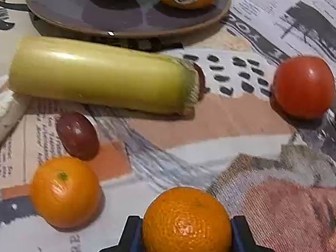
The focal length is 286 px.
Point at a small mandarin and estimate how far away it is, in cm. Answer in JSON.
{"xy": [187, 238], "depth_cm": 9.8}
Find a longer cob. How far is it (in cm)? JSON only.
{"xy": [104, 74], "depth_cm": 14.6}
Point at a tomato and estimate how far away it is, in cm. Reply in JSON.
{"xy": [303, 86], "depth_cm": 17.4}
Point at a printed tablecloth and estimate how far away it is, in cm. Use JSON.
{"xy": [303, 5], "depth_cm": 29.2}
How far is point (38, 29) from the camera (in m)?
0.196
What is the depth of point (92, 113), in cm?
16.6
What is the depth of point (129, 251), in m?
0.089
